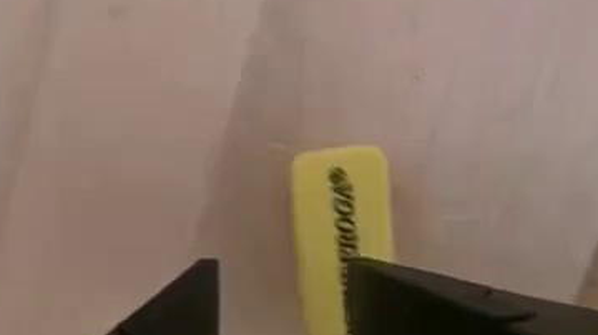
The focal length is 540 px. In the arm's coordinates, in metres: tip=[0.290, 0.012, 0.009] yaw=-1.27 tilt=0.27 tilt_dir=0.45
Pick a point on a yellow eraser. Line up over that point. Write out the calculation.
Yellow eraser: at (343, 213)
Spot straight below the gripper: (287, 268)
Error right in the image ≈ 0.012 m
Error up in the image ≈ 0.013 m
Image right, in the arm's axes = (cos(yaw), sin(yaw)) = (cos(-1.27), sin(-1.27)) = (0.296, -0.955)
Image up, in the arm's axes = (-sin(yaw), cos(yaw)) = (0.955, 0.296)
Move = error right × image right + error up × image up = 0.012 × (0.296, -0.955) + 0.013 × (0.955, 0.296) = (0.016, -0.008) m
New position = tip + move = (0.290, 0.012) + (0.016, -0.008) = (0.306, 0.004) m
Length of the move = √(0.016² + (-0.008)²) = 0.018 m
Lined up to begin with (within 0.02 m)? 0.018 < 0.02, so yes
